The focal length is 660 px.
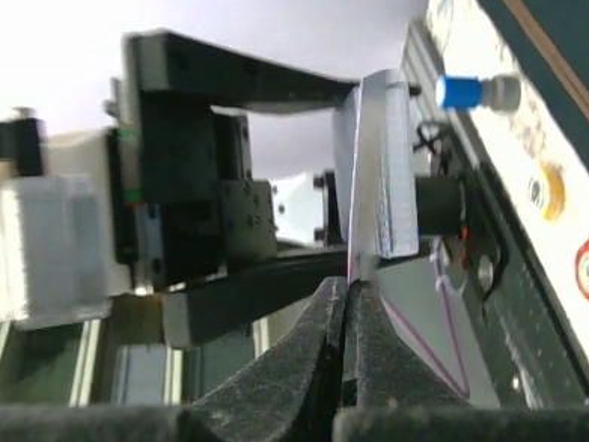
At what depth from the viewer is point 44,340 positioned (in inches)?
93.55

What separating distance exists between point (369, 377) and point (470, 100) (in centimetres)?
46.0

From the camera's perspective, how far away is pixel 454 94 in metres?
0.508

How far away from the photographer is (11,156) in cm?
18.7

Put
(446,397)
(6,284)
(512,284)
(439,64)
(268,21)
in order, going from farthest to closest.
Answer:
(268,21) → (439,64) → (512,284) → (6,284) → (446,397)

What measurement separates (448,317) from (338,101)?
452mm

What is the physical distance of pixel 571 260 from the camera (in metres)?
0.435

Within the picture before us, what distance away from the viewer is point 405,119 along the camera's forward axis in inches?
9.31

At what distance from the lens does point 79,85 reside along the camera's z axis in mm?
838

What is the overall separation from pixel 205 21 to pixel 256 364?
0.749 metres

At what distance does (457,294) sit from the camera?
66.2cm

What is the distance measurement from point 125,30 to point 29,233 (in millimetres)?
663

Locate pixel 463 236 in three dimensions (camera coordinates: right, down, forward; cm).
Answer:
(16.5, 1.5, 62.1)

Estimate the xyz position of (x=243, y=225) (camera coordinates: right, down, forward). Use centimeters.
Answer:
(-2.2, 0.2, 30.0)

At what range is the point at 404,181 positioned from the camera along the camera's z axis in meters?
0.237

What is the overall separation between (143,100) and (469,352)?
486mm

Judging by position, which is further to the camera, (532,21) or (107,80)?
(107,80)

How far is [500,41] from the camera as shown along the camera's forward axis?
0.539 m

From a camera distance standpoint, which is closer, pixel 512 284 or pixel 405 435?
pixel 405 435

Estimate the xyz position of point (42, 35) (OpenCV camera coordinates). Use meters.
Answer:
(-0.288, -0.215, 0.791)

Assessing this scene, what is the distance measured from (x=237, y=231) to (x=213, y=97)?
6.6 centimetres

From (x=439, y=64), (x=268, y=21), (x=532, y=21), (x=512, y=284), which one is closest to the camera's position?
(x=532, y=21)

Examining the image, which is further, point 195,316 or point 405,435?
point 195,316
